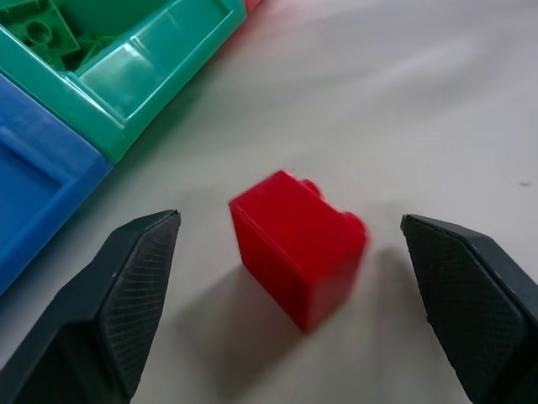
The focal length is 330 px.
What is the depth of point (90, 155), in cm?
11.0
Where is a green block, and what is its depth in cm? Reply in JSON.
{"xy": [111, 97], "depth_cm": 12.3}
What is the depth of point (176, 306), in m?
0.105
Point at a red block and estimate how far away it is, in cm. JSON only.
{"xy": [301, 247], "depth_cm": 8.1}
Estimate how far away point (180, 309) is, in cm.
10.4
